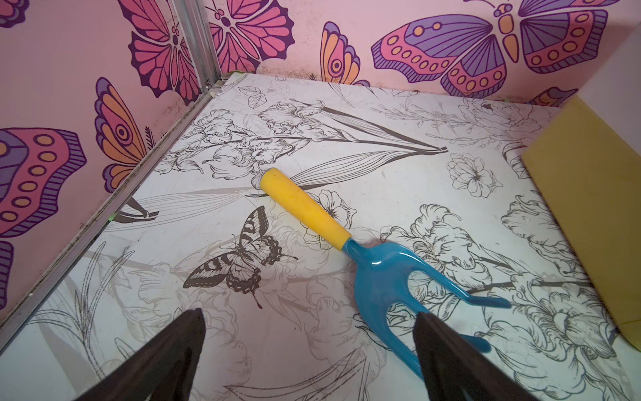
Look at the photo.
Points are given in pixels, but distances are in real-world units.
The distance from point <201, 278> to point <454, 37> is 44.9 cm.
Of point <159, 310> and point <317, 92>, the camera is farther from point <317, 92>.
Measured point to point, point <145, 377> and point <314, 358> are 11.9 cm apart.
The estimated depth of point <314, 358> from the camera is 15.3 cm.
Looking through the camera, point <153, 367> is about 6.4 cm away.
The estimated depth of point <454, 37> from the camera is 33.9 cm.
Seen from the camera, point <201, 278> lies at a depth of 18.5 cm.
